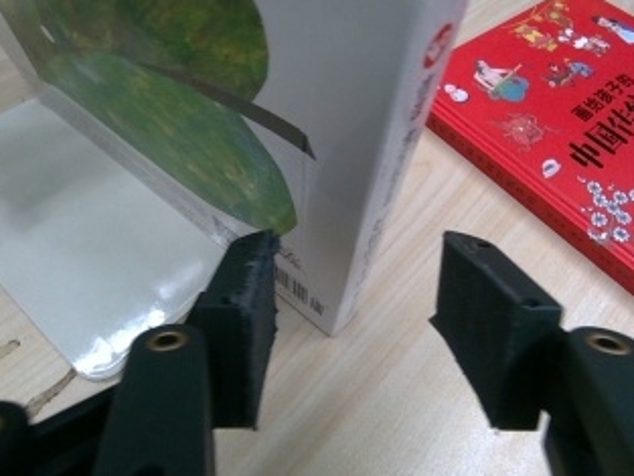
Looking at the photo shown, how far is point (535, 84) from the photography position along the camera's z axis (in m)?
0.23

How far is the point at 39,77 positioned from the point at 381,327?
6.95 inches

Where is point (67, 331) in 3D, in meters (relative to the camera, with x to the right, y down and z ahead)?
(-0.087, 0.033, 0.154)

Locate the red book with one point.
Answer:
[622, 146]

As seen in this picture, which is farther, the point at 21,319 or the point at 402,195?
the point at 402,195

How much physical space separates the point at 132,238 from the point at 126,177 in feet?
0.10

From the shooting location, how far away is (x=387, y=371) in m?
0.16

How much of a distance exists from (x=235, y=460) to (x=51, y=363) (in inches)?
2.80

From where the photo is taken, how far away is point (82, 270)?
16.6 cm

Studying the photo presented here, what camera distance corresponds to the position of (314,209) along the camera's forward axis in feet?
0.36

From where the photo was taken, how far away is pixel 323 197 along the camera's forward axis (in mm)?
105

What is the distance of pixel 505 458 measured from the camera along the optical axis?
5.68 inches

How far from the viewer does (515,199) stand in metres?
0.20

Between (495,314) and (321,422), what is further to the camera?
(321,422)

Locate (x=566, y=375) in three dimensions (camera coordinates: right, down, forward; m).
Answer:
(0.038, 0.021, 0.066)

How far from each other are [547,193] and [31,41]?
218mm

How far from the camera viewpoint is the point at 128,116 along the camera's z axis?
0.496 ft

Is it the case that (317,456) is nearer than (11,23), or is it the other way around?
(317,456)
